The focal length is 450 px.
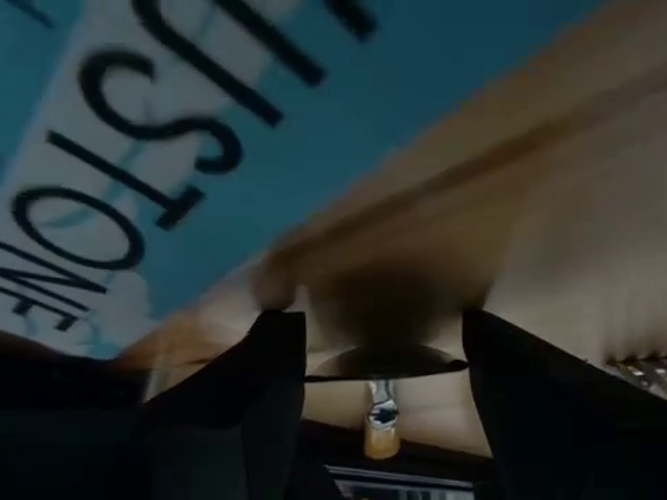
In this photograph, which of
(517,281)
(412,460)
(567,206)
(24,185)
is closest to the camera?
(24,185)

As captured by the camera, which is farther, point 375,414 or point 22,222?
point 375,414

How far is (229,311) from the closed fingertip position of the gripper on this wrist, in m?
0.04

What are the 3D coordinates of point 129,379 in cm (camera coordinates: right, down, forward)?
(-7.0, 4.5, 15.8)

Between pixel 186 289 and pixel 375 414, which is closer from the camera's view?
pixel 186 289

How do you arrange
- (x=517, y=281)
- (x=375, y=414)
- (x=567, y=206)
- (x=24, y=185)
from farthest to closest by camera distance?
(x=375, y=414) > (x=517, y=281) > (x=567, y=206) > (x=24, y=185)

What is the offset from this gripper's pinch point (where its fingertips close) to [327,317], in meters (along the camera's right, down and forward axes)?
(-0.016, -0.003, 0.003)

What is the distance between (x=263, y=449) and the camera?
0.219 ft

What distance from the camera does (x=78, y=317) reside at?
7.8 cm

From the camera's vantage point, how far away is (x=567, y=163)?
0.07 meters

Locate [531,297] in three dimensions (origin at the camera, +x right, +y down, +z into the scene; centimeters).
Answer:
(4.6, 1.1, 10.2)

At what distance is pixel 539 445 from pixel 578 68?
5.7 centimetres

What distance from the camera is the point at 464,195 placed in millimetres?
70

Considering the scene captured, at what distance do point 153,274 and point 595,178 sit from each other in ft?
0.23

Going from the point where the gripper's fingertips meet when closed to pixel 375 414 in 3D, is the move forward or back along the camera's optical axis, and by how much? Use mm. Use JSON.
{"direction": "forward", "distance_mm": 62}

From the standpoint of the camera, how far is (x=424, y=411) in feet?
0.66

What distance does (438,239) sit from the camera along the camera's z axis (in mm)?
81

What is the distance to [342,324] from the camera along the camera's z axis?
11.6 cm

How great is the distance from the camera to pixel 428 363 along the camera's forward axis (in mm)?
119

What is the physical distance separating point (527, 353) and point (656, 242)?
0.04 metres

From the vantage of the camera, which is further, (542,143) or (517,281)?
(517,281)

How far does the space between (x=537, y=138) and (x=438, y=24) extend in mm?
30

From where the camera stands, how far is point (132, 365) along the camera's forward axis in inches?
5.74

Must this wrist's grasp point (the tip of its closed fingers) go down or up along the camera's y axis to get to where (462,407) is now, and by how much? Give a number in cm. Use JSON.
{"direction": "down", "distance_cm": 5.1}

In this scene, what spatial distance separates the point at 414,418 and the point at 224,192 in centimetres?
18.9

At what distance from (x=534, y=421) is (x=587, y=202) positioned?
3.8cm

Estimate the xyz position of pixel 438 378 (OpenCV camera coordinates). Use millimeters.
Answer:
(38, 46, 161)
